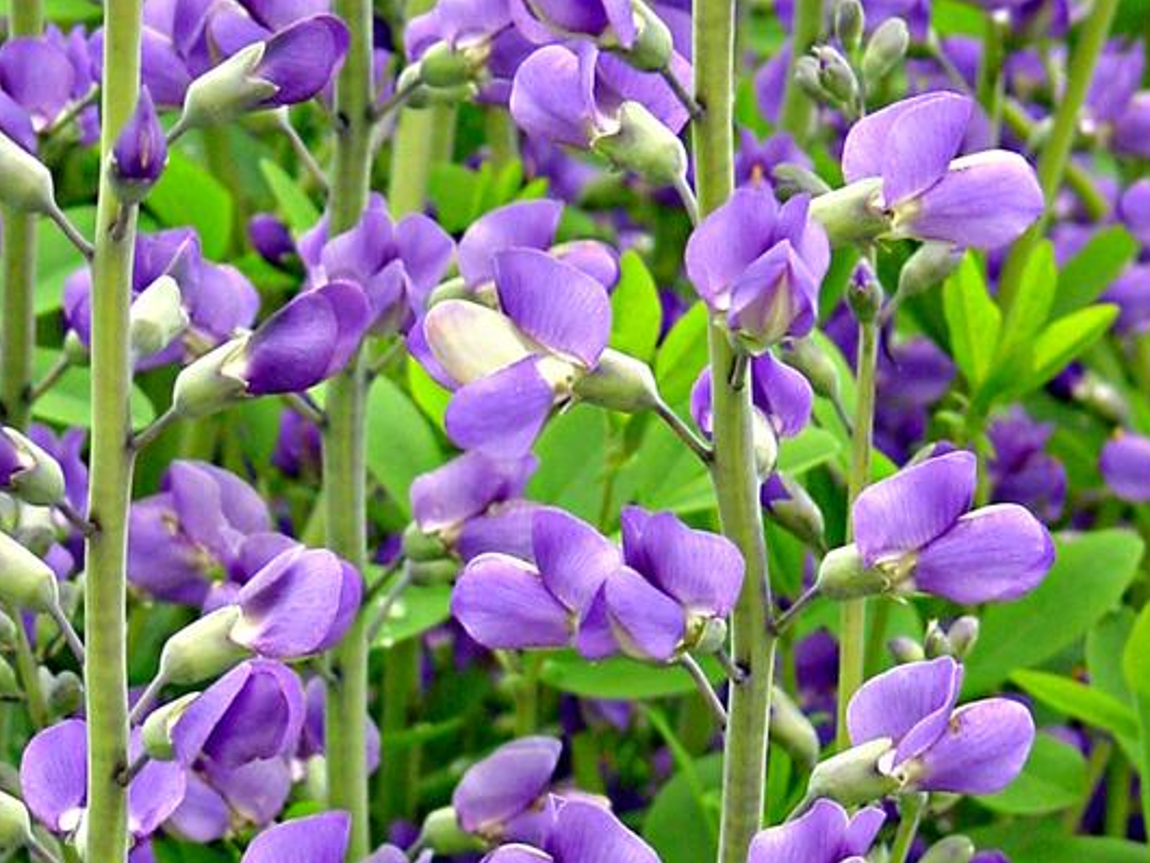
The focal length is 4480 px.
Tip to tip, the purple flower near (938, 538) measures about 2.4 cm.
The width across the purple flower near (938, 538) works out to 1.6 cm.
